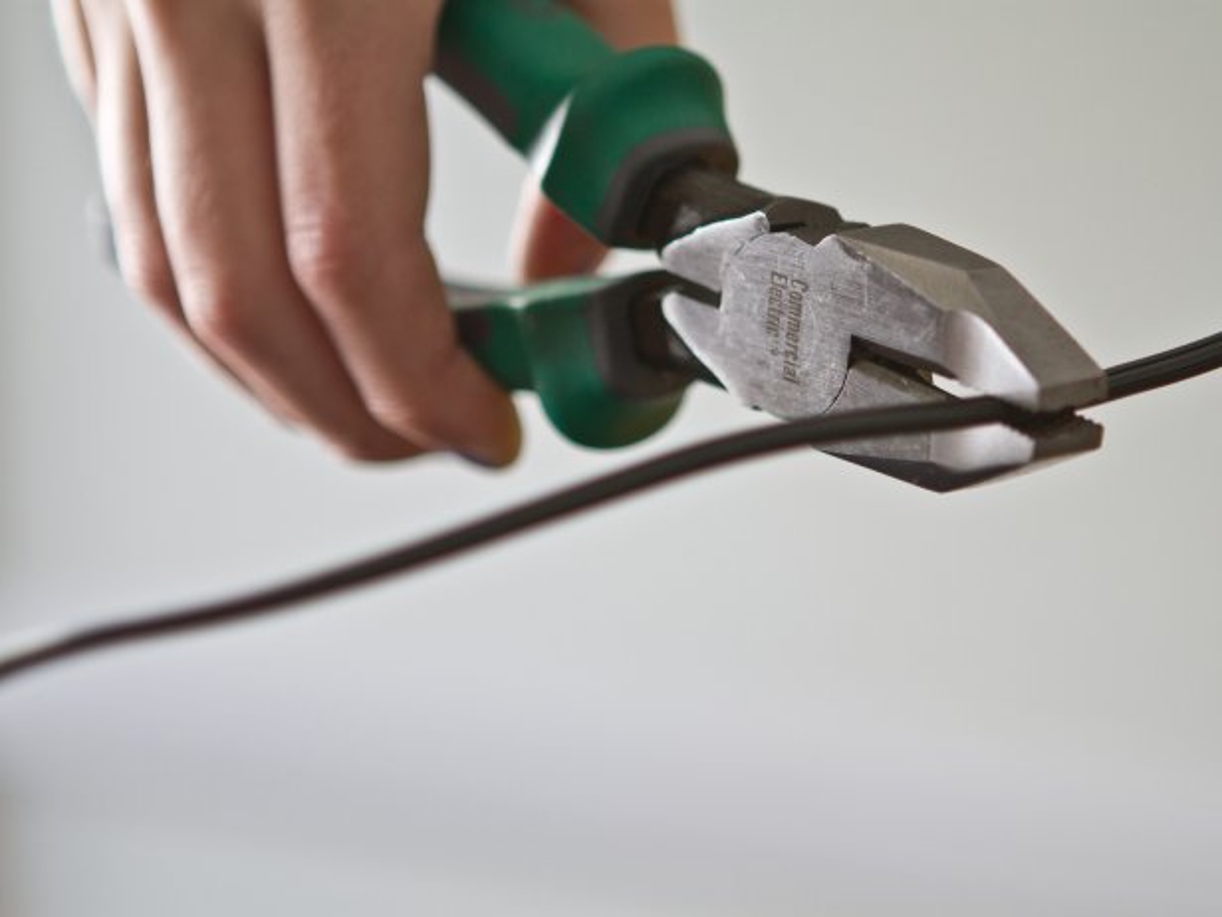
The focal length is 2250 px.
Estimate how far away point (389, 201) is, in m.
0.45
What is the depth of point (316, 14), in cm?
43.9
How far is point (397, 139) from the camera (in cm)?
44.1
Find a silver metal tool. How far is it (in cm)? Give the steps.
Pixel: (881, 336)
Endpoints: (663, 261), (1099, 427)
Span in the image = √((1099 - 663)² + (427 - 261)²) = 467 px
Physical span ≈ 7.5 cm
Depth = focal length · physical span / span in the image = 2250 · 7.5 / 467 = 36.1 cm
